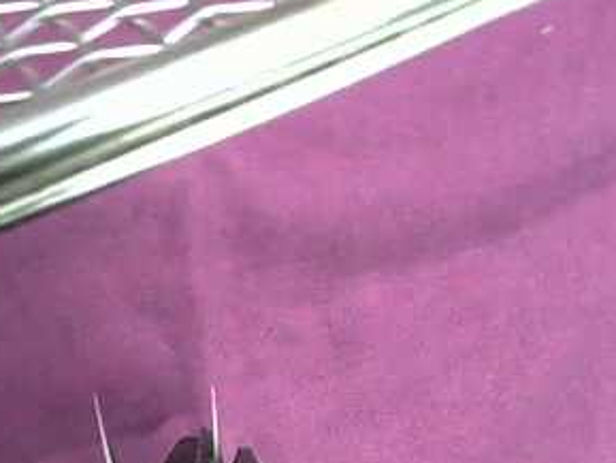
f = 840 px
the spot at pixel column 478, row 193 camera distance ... 6.5in
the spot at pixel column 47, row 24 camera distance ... 2.8in
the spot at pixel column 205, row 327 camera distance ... 5.8in
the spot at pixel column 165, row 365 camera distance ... 5.8in
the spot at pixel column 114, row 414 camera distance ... 5.7in
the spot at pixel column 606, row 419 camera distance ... 9.1in
